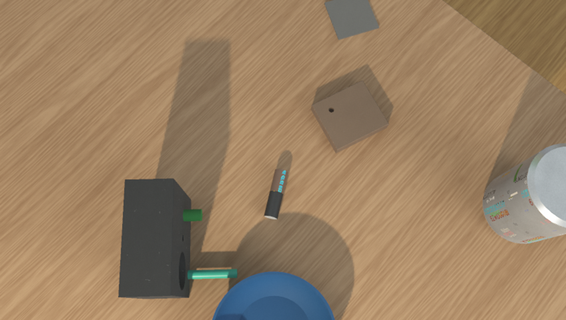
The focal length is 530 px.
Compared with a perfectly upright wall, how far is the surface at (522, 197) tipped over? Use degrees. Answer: 0
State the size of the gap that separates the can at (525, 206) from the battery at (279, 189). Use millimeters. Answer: 201
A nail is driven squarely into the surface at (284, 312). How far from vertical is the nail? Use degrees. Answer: 0
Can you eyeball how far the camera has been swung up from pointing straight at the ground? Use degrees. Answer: 16
